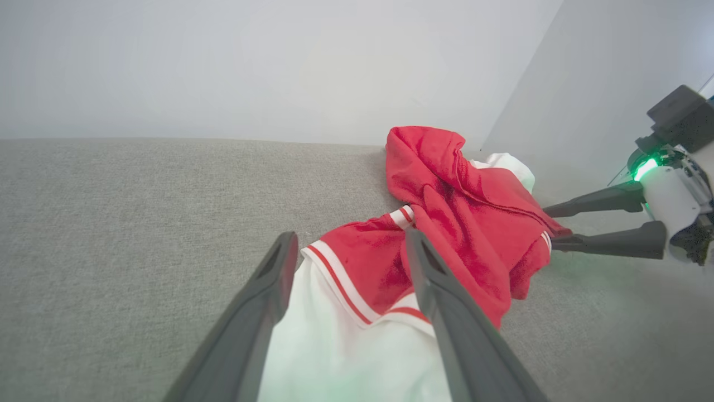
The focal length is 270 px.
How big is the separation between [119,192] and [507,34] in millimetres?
678

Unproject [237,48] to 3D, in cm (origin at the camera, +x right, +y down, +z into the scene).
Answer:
(-17.8, -22.1, 41.1)

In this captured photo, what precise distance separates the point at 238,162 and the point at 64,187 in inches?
5.67

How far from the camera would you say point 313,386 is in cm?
14.3

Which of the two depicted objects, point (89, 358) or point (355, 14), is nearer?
point (89, 358)

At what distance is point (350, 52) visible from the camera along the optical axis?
46.7 cm

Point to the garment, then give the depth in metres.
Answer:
[463, 195], 0.245 metres

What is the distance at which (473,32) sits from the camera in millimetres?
513

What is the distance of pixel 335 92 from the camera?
1.660 feet

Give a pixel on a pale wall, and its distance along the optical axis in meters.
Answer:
(223,67), 0.423 meters

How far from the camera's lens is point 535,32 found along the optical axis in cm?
55.4

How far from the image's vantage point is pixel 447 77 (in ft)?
1.832

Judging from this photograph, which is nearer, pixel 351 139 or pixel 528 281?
pixel 528 281

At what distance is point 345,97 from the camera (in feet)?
1.700

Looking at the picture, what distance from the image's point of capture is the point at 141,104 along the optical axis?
1.376ft

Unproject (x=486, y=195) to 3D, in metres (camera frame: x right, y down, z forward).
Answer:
(0.117, 0.001, 0.241)

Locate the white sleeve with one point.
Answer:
[357, 357]

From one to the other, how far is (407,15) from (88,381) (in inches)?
22.03

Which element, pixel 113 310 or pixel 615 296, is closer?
pixel 113 310

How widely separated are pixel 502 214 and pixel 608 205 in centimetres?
11.5
